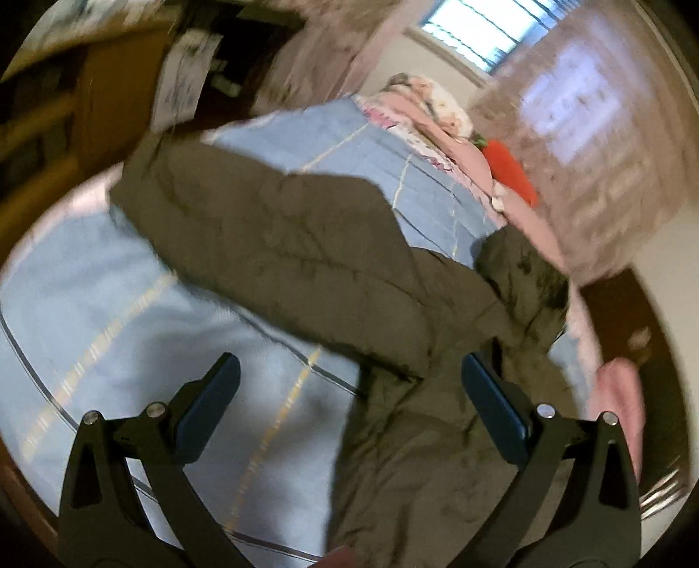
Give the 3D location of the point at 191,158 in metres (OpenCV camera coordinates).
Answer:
(-0.160, -0.120, 0.217)

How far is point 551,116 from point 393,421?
1695mm

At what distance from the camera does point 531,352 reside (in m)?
0.433

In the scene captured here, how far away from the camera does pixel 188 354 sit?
16.8 centimetres

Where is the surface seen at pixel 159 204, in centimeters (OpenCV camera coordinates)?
(-17.0, -6.5, 19.0)

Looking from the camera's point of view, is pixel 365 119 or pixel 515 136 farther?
pixel 515 136

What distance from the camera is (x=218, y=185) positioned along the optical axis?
22.6cm

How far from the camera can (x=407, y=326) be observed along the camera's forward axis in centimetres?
23.0

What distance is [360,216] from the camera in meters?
0.266

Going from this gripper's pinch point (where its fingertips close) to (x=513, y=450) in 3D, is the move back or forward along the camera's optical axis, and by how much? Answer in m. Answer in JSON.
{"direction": "back", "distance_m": 0.072}

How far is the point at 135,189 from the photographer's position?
18.1cm

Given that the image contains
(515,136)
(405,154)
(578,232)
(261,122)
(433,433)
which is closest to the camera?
(433,433)

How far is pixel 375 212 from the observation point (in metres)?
0.283

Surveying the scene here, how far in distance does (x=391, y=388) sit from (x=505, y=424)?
167 mm

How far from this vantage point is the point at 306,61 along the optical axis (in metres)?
1.166

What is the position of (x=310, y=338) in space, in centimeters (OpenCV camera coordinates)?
(-3.1, 4.8, 20.6)

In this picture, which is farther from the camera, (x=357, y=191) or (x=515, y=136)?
(x=515, y=136)

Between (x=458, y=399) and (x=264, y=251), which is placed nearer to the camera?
(x=264, y=251)

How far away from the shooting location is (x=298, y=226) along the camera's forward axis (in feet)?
0.792

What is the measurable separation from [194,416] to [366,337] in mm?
154

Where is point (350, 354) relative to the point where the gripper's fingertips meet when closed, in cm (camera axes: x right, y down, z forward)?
(0.1, 3.3, 10.0)

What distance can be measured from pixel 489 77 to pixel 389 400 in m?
1.657

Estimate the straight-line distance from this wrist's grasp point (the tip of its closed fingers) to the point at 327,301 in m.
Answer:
0.083

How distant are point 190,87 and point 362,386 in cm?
137.4

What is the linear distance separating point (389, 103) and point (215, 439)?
48.83 inches

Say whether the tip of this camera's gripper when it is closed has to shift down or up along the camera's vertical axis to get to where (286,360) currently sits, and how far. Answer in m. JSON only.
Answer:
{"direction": "down", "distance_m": 0.034}

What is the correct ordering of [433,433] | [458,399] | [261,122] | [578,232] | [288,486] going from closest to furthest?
[288,486] → [433,433] → [458,399] → [261,122] → [578,232]
